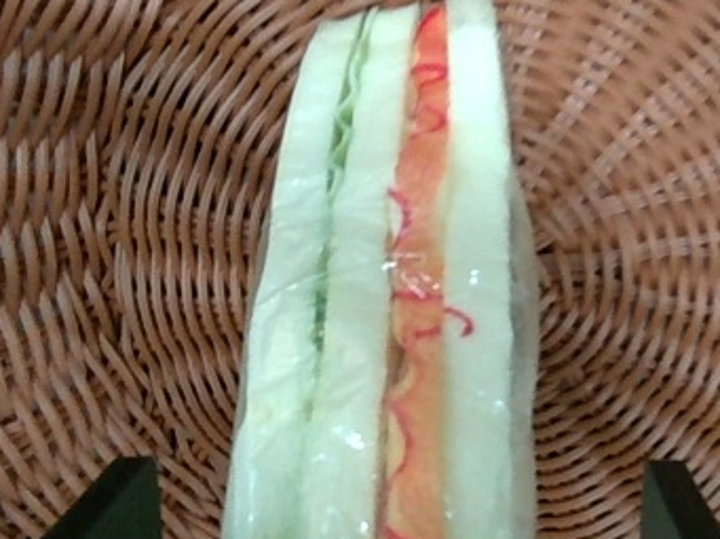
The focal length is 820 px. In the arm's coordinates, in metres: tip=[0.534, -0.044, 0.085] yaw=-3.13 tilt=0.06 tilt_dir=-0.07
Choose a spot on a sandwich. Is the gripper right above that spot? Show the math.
Sandwich: at (389, 392)
Going straight down, the gripper lands at: (407, 472)
Offset right in the picture ≈ 0.000 m
Offset up in the picture ≈ 0.024 m
Picture right, in the arm's axes = (cos(yaw), sin(yaw)) = (cos(-3.13), sin(-3.13)) = (-1.000, -0.012)
Picture up, in the arm's axes = (-sin(yaw), cos(yaw)) = (0.012, -1.000)
Move = offset right * picture right + offset up * picture up = 0.000 * (-1.000, -0.012) + 0.024 * (0.012, -1.000) = (0.000, -0.024) m
New position = tip + move = (0.534, -0.044) + (0.000, -0.024) = (0.534, -0.068) m
Length of the move = sqrt(0.000^2 + (-0.024)^2) = 0.024 m
Lined up (within 0.02 m)? 0.024 >= 0.02, so no
